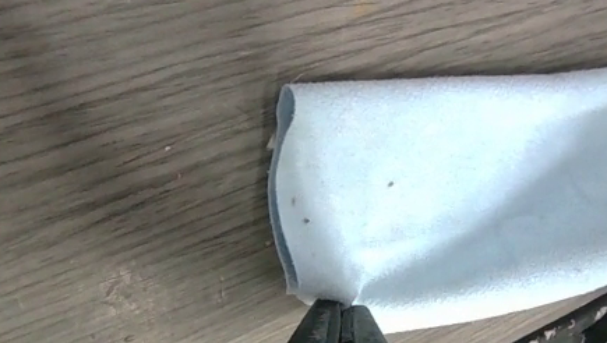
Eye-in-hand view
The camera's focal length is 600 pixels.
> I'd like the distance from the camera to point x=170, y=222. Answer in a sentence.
Point x=170, y=222 lies at roughly 11.9cm from the camera.
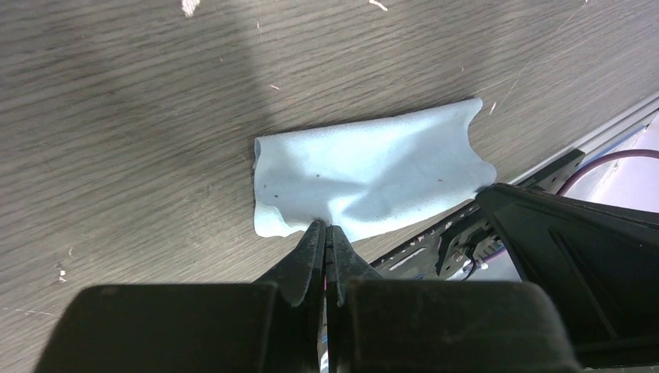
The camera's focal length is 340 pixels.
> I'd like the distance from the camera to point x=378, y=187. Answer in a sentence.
Point x=378, y=187 lies at roughly 18.0cm from the camera.
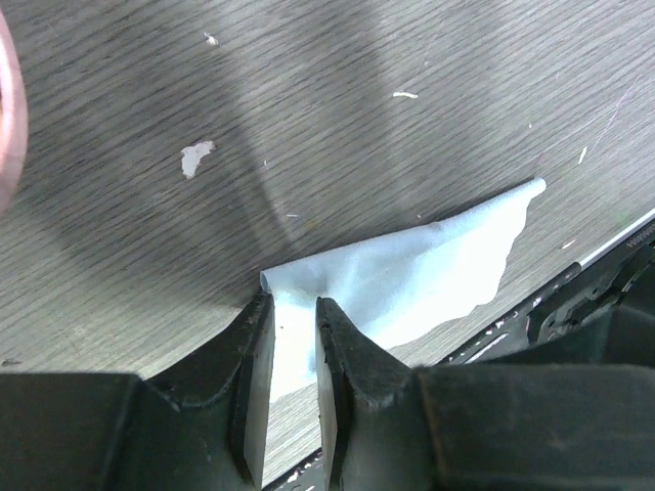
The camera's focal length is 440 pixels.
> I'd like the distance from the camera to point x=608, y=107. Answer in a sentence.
Point x=608, y=107 lies at roughly 20.0cm from the camera.
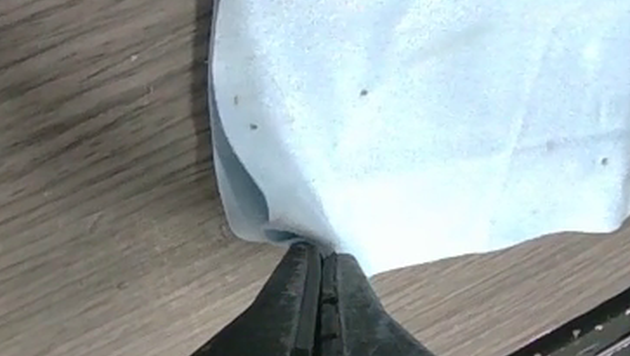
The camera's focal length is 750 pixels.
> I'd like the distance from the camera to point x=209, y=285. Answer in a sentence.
Point x=209, y=285 lies at roughly 15.4cm from the camera.
